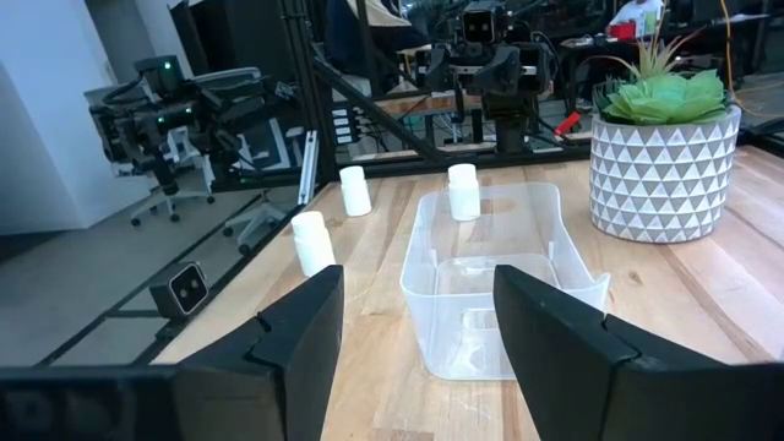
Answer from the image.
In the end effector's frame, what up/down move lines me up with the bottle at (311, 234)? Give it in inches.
down: 4.6 in

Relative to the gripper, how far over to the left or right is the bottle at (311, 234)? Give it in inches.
left: 3.9 in

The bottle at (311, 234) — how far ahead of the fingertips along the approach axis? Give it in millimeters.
about 319 mm

